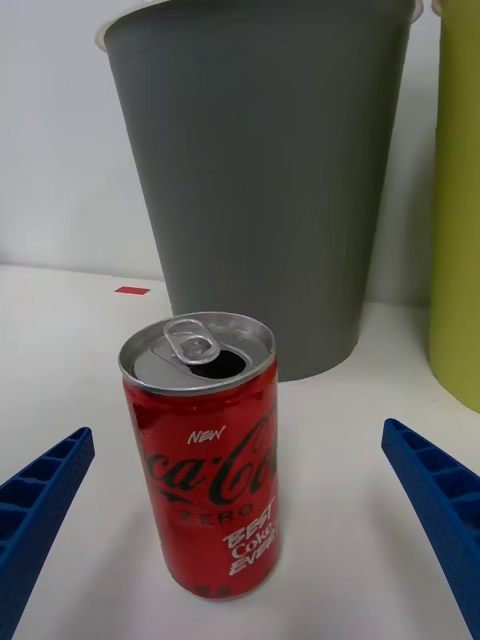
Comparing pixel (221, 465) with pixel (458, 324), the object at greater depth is pixel (458, 324).
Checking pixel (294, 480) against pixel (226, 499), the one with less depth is pixel (226, 499).
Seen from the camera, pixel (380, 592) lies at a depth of 155mm.
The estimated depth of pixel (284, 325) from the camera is 268mm.
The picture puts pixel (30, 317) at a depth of 434mm.
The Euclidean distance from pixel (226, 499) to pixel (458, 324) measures 190mm.
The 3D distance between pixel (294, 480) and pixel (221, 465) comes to 102mm.
